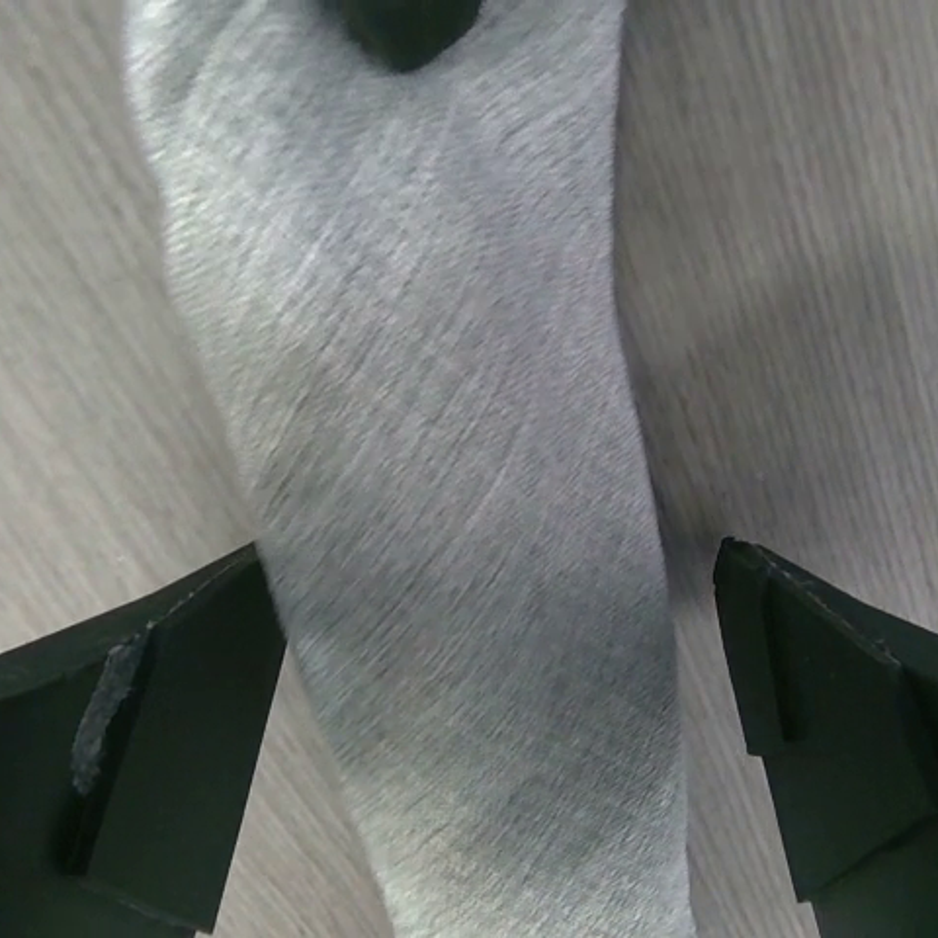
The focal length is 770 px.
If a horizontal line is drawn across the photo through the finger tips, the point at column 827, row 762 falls below it.
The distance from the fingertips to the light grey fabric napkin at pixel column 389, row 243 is 66 millimetres.
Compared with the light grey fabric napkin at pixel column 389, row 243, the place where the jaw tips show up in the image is lower.
